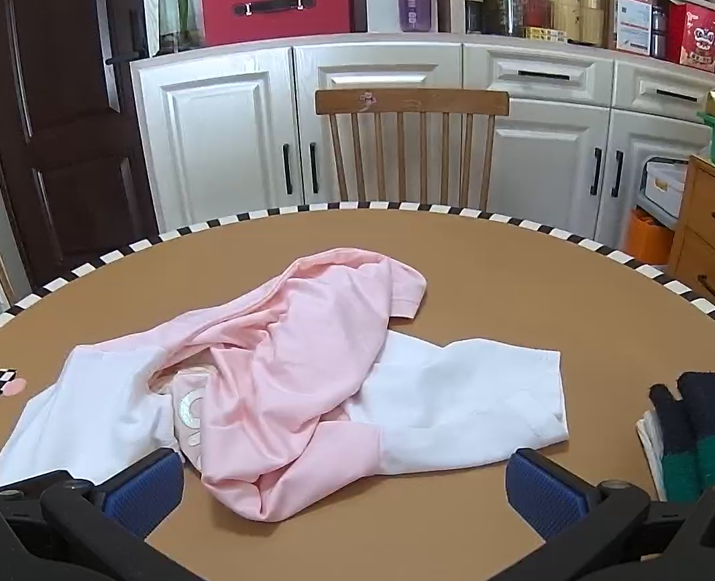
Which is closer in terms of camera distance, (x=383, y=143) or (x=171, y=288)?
(x=171, y=288)

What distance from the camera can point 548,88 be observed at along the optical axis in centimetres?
115.5

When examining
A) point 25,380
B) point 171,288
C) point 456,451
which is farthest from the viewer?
point 171,288

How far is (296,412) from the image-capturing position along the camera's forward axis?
1.044 feet

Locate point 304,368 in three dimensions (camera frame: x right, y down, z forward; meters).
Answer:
(-0.037, 0.054, 0.348)

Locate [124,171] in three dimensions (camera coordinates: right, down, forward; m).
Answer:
(-0.898, -0.479, 1.774)

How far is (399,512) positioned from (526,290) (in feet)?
0.993

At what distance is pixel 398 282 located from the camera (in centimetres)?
46.4

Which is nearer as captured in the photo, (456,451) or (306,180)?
(456,451)

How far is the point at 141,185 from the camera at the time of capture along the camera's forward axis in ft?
5.913

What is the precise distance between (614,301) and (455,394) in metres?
0.244

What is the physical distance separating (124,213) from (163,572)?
6.712ft

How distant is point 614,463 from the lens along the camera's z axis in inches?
11.69

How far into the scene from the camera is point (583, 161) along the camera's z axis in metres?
1.233

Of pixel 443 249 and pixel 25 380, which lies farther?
pixel 443 249

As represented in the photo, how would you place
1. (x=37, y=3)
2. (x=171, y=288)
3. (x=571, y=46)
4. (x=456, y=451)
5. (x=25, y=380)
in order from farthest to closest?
(x=37, y=3)
(x=571, y=46)
(x=171, y=288)
(x=25, y=380)
(x=456, y=451)

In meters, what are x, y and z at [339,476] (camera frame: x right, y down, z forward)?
(-0.010, 0.108, 0.278)

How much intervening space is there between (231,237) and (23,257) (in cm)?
189.5

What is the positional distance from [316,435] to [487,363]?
147mm

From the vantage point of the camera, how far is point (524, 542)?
24.7 centimetres

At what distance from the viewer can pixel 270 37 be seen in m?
1.159

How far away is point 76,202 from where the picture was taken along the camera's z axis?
72.31 inches

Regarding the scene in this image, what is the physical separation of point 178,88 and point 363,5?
1.745 ft
